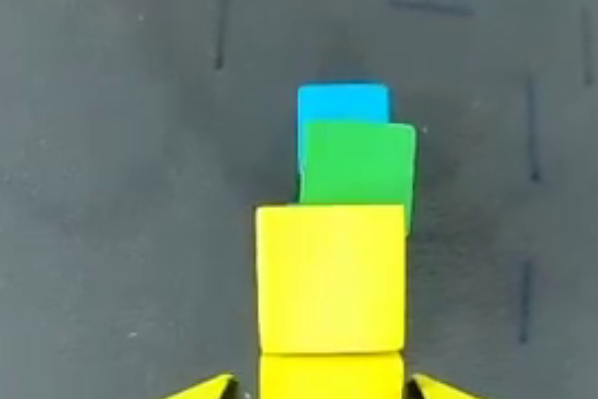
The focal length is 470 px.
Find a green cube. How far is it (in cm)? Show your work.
Location: (356, 162)
Opposite edges: (306, 166), (414, 175)
Apparent span = sqrt((414 - 306)^2 + (175 - 166)^2) = 108 px
Physical span ≈ 2.8 cm
Depth = focal length * physical span / apparent span = 470 * 2.8 / 108 = 12.2 cm
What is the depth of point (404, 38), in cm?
18.0
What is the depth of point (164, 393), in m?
0.179
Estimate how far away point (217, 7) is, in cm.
17.6
